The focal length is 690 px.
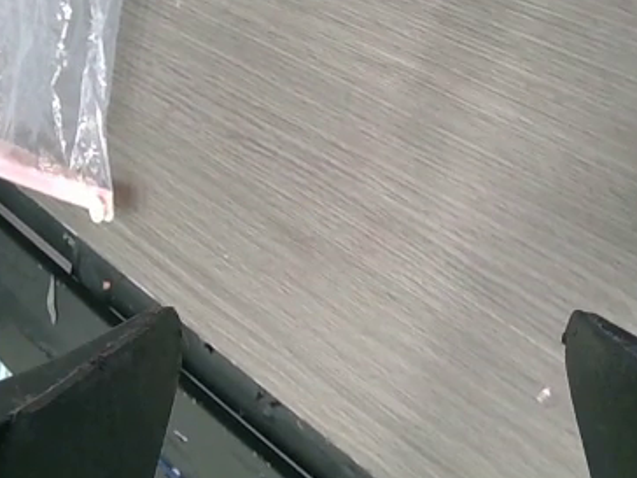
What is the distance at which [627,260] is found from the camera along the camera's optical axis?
26.4 centimetres

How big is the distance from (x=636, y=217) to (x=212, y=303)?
0.246 m

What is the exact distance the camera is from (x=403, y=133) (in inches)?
12.51

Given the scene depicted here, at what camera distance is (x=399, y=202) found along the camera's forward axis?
1.065ft

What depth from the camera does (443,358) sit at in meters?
0.322

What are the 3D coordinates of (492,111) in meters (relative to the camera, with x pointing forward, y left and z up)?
(0.290, -0.075, 0.055)

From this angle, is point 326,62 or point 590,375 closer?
point 590,375

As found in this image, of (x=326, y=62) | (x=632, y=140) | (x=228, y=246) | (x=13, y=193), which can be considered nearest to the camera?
(x=632, y=140)

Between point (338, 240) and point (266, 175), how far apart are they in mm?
56

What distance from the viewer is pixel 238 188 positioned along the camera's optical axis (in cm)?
38.6

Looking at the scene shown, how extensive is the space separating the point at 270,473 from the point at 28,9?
340 mm

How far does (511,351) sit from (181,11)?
0.258 meters

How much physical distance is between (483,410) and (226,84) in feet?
0.713

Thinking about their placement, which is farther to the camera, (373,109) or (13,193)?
(13,193)

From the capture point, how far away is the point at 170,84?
0.407 metres

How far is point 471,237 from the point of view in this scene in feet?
0.999

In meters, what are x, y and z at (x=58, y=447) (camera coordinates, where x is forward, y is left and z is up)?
(0.098, 0.036, -0.029)

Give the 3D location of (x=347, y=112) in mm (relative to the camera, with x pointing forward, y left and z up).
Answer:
(335, -15, 61)

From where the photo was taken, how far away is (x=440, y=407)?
0.327 meters

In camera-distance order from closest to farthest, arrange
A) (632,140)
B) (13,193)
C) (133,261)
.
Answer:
1. (632,140)
2. (133,261)
3. (13,193)

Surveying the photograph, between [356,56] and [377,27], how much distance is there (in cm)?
1.7

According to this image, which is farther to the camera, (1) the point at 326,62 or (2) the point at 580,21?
(1) the point at 326,62

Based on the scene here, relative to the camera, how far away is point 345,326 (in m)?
0.355
